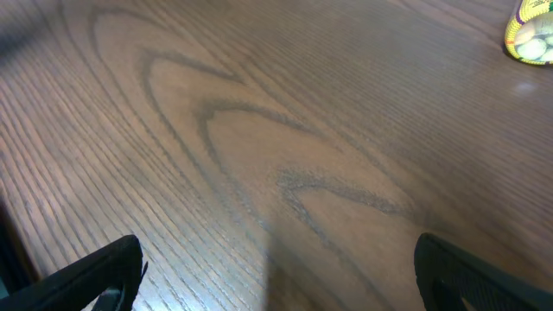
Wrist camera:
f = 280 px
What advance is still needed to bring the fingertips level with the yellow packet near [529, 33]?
17.2 cm
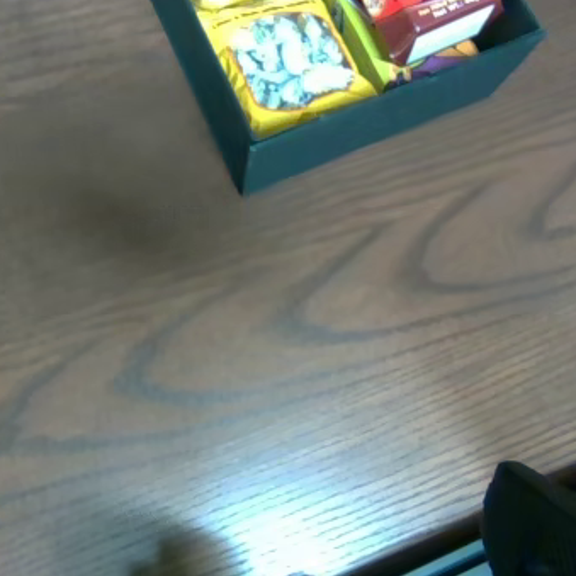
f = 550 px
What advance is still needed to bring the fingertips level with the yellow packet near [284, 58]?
33.2 cm
